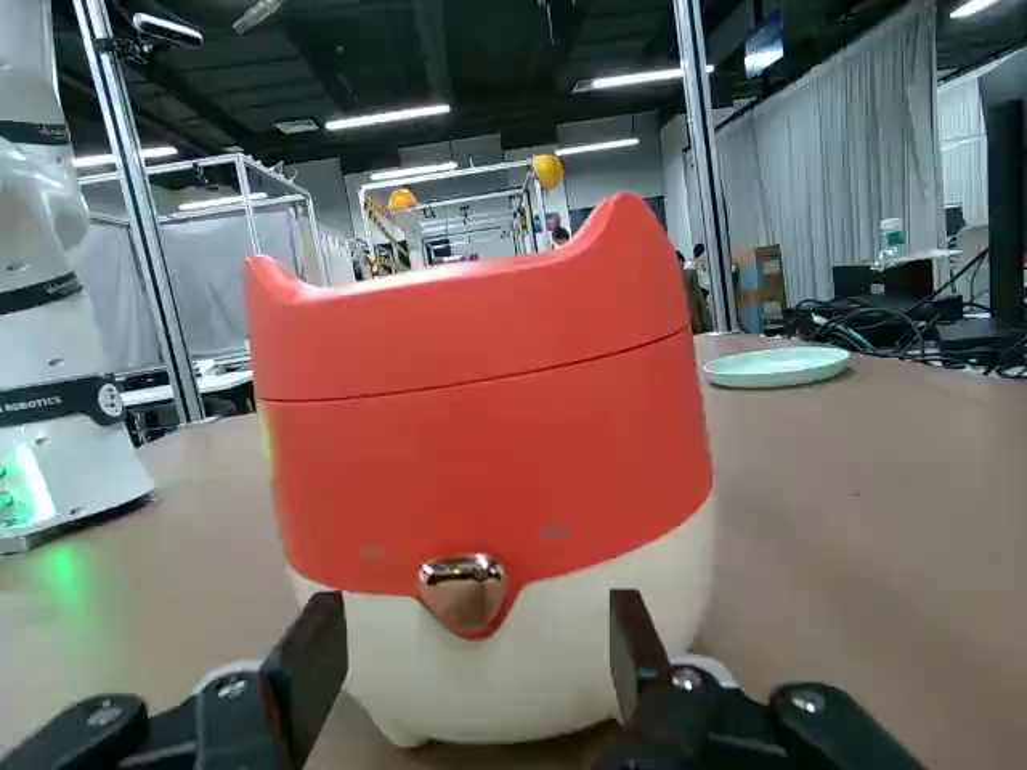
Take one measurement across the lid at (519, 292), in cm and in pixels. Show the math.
Physical size ≈ 14.6 cm
Edges: (251, 338), (677, 265)
Size in pixels = √((677 - 251)² + (338 - 265)²) = 432 px
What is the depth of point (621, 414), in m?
0.190
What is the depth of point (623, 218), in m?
0.190
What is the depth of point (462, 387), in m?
0.178
